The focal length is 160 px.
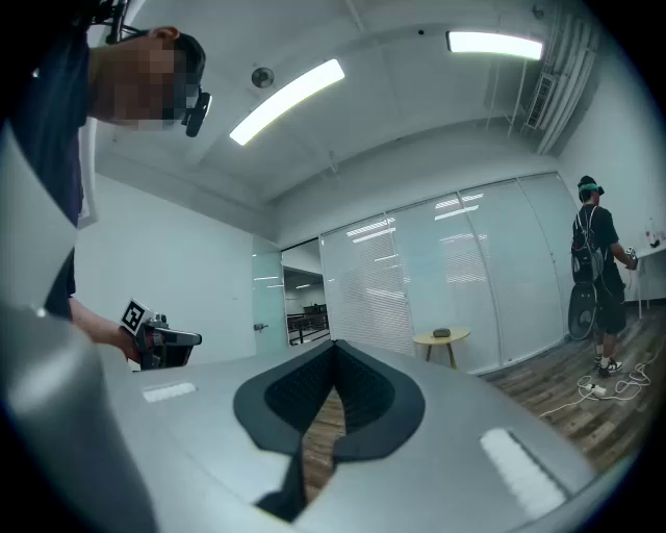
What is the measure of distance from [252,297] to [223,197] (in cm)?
175.5

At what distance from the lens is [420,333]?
185.6cm

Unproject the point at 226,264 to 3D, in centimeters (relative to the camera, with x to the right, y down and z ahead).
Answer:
(-157.6, -0.6, 203.9)

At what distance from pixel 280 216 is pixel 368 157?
216.3 cm

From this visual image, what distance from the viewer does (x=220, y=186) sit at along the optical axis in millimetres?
2161

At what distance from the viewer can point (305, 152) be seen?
2231 mm

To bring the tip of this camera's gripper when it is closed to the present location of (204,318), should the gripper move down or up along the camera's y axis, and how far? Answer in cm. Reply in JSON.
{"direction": "down", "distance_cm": 60.6}

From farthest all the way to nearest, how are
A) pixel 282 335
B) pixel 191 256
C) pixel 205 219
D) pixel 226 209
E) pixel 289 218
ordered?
1. pixel 289 218
2. pixel 282 335
3. pixel 226 209
4. pixel 205 219
5. pixel 191 256

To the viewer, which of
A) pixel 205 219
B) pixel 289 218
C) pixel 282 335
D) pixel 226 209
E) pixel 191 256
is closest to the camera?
pixel 191 256

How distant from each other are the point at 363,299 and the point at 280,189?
8.276ft

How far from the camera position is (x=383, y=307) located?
2127 mm

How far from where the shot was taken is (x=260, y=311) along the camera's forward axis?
2.38 meters

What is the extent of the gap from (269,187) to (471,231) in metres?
3.51

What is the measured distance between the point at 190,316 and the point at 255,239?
160.8 centimetres

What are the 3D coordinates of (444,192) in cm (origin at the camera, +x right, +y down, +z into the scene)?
(165.1, -109.6, 194.7)

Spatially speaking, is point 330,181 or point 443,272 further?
point 330,181

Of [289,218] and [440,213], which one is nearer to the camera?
[440,213]

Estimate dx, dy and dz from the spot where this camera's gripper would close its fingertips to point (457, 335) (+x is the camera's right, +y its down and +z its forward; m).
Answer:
(1.261, 0.665, 1.180)

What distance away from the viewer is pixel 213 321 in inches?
66.27

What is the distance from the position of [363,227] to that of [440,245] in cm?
117.9

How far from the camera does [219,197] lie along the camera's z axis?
2.15 m

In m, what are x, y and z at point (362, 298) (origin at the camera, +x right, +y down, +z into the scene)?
(0.418, 0.486, 2.275)

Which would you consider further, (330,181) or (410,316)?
(330,181)

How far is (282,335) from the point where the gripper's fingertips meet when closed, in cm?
296.9

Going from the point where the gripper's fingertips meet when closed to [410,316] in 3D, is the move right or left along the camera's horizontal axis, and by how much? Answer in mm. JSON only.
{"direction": "right", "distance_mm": 1037}

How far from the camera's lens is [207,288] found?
1.72 metres

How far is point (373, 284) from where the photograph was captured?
88.37 inches
